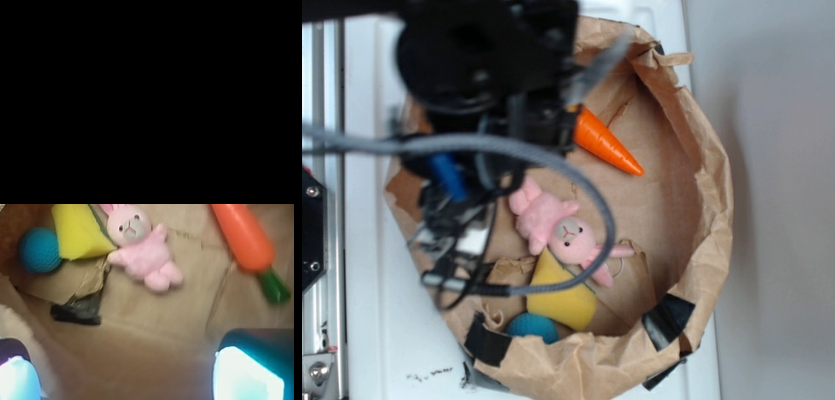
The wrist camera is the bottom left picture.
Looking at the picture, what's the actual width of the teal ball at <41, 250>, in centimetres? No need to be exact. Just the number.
3
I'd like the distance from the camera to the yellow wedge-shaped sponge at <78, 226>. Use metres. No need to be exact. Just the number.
0.20
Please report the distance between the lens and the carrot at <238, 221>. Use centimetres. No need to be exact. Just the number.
19
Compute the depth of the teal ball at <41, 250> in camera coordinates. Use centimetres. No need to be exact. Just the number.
21
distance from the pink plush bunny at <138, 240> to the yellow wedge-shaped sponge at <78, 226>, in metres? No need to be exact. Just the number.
0.05
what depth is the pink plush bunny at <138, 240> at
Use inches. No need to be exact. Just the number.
8
